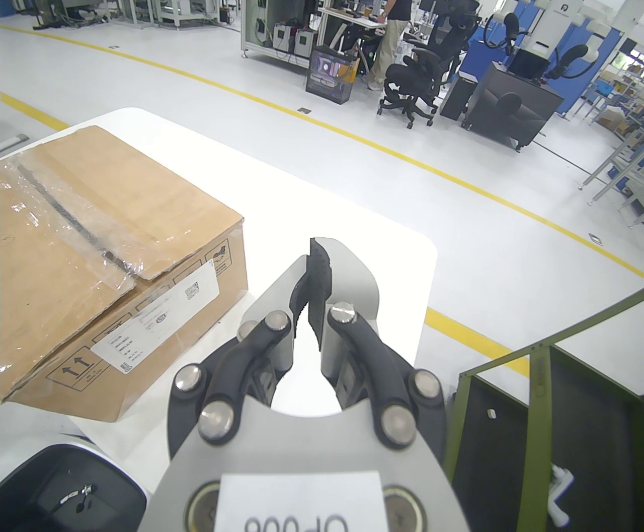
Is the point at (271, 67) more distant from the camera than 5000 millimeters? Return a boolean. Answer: false
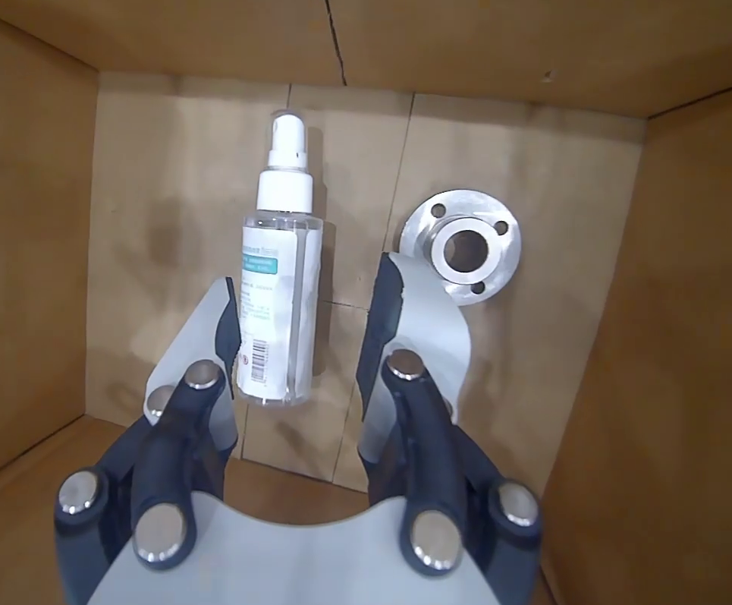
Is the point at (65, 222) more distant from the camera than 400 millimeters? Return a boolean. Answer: false
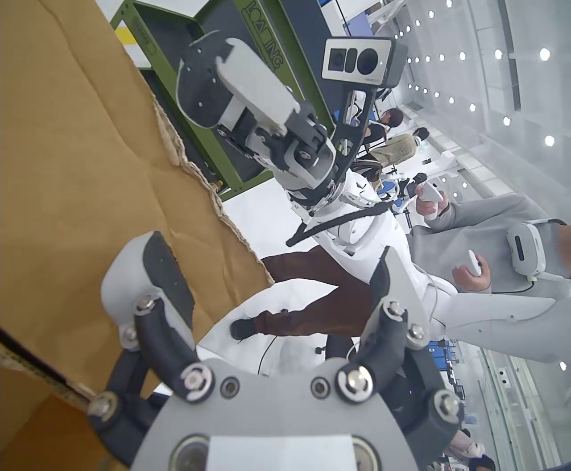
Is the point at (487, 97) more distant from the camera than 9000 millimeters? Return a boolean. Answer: false
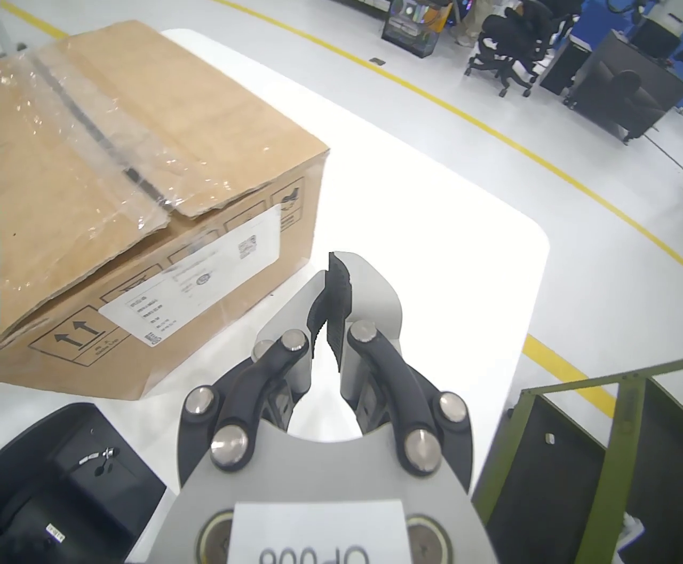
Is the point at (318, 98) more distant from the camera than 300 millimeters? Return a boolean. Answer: true
